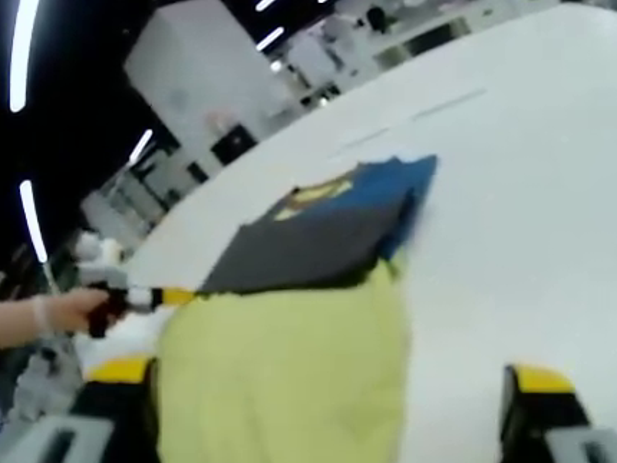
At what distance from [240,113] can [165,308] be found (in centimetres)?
269.6

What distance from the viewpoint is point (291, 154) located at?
753 millimetres

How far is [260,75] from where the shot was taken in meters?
3.08

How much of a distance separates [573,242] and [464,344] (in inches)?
3.58

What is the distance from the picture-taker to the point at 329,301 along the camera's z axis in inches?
9.11

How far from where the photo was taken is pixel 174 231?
1076mm

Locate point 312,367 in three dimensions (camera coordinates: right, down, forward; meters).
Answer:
(0.002, 0.093, 0.190)

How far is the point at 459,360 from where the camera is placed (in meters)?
0.13

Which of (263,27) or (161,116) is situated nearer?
(161,116)

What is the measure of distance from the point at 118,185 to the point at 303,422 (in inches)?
248.73

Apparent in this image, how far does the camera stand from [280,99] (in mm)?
2676

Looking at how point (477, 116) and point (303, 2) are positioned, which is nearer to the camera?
point (477, 116)

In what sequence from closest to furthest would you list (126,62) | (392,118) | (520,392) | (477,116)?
(520,392) → (477,116) → (392,118) → (126,62)

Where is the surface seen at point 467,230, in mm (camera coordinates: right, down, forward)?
(115, 0, 198)

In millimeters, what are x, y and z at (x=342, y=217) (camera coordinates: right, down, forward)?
(35, -15, 311)

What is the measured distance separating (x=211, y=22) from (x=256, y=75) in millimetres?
881

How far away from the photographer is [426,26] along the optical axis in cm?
191.3

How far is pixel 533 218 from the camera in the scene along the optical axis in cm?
16.1

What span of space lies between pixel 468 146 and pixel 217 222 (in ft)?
1.89

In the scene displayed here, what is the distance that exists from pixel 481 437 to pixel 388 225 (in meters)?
0.17

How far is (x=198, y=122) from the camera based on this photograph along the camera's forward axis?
9.800 ft

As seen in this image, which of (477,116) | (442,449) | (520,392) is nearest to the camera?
(520,392)

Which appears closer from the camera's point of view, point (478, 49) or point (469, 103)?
point (469, 103)
